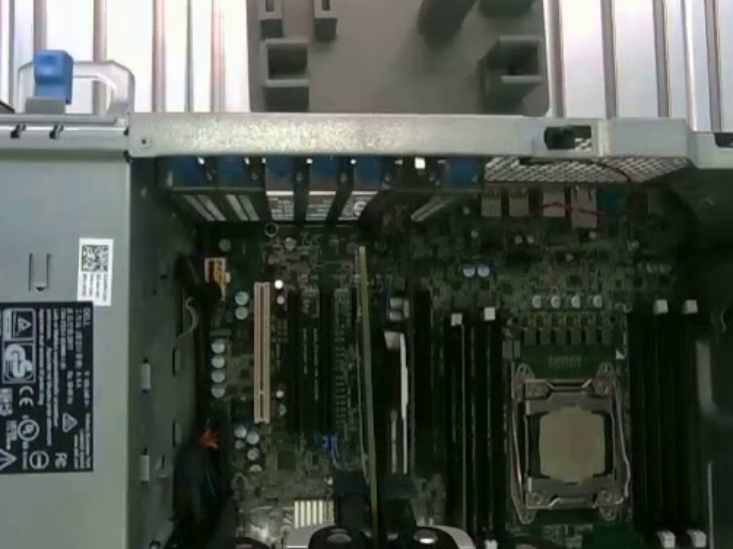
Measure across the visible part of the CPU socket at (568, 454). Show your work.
Physical size ≈ 8.2 cm
Endpoints: (565, 381), (571, 509)
Size in the image = √((571 - 565)² + (509 - 381)²) = 128 px
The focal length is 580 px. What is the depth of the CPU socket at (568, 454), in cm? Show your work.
Depth = focal length · physical size / size in the image = 580 · 8.2 / 128 = 37.2 cm
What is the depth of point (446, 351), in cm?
37.1
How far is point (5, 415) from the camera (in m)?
0.214
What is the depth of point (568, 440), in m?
0.368
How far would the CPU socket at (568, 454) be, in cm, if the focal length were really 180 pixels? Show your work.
Depth = focal length · physical size / size in the image = 180 · 8.2 / 128 = 11.5 cm
